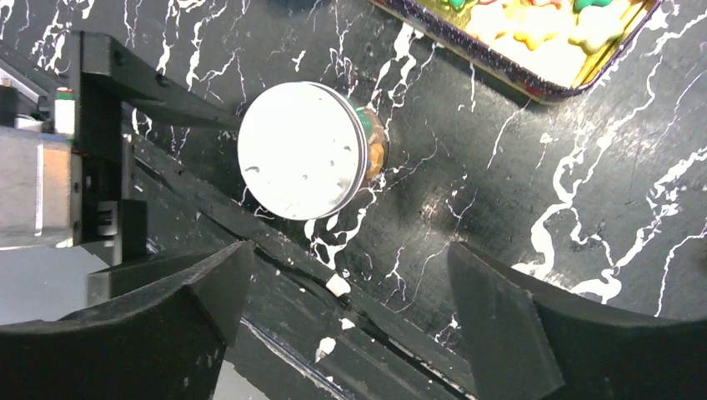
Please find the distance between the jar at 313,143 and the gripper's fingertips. 3.4 in
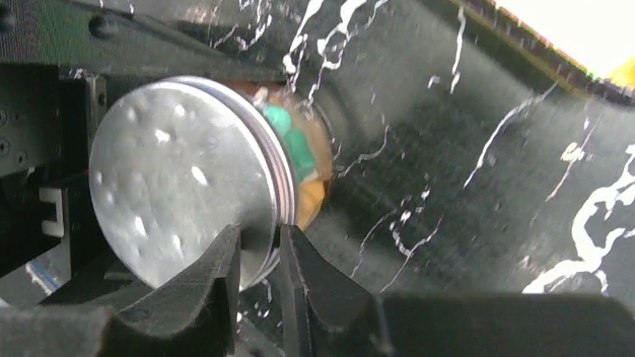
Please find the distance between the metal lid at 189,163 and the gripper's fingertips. 1.4 in
